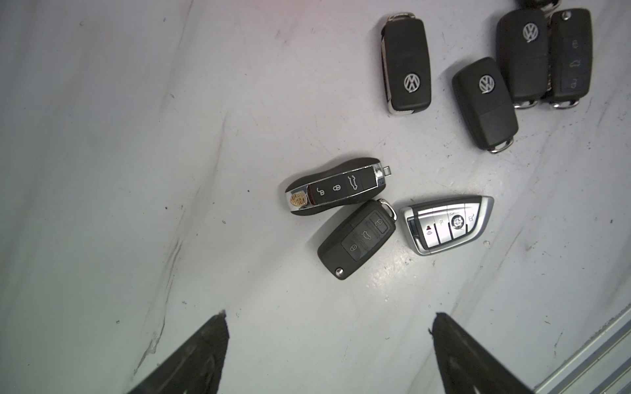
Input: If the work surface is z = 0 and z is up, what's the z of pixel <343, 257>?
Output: approx. 1.6 centimeters
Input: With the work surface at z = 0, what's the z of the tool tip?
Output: approx. 9.2 centimeters
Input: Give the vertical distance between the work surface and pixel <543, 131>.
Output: approx. 0.0 centimeters
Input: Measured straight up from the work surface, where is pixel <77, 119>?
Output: approx. 0.0 centimeters
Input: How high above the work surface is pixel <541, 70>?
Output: approx. 1.6 centimeters
